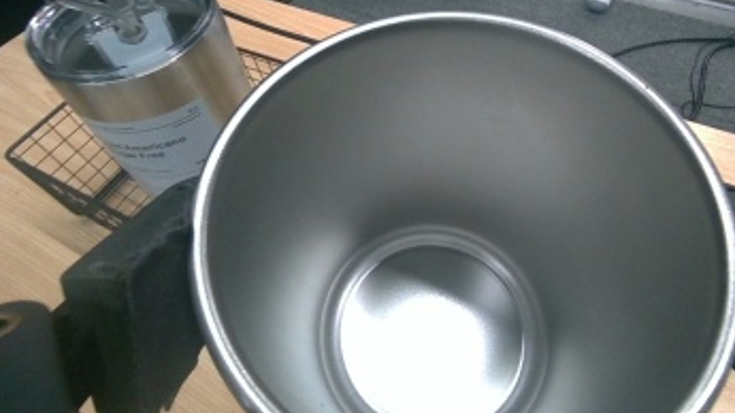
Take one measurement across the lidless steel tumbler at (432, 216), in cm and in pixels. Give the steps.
True size ≈ 8.3 cm
Endpoints: (192, 216), (731, 216)
Size in the image = 731 - 192 = 539 px
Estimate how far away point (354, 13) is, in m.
1.51
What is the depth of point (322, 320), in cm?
10.3
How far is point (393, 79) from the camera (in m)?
0.10
